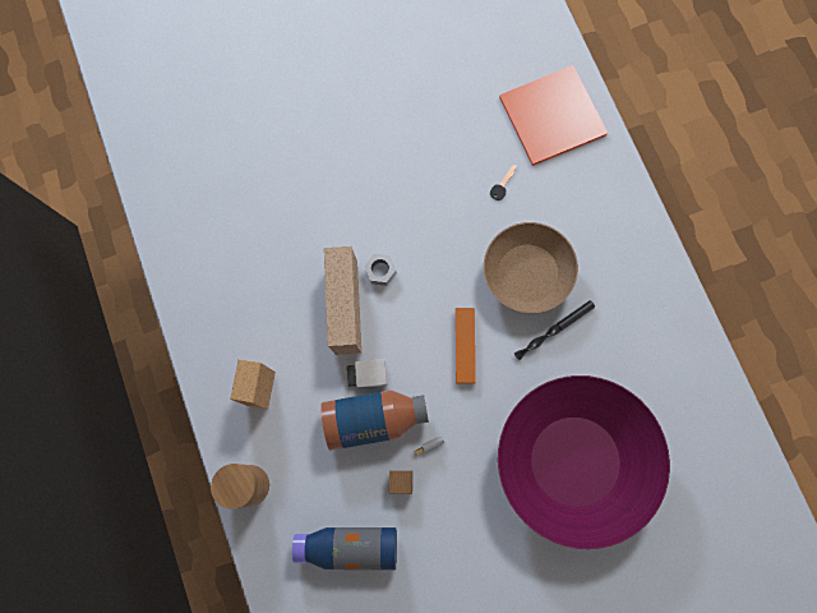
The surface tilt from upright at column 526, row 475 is 41 degrees.
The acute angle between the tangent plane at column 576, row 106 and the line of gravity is 90 degrees.
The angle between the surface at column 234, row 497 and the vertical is 90 degrees.
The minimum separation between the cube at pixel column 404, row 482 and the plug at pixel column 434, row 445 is 17 mm.
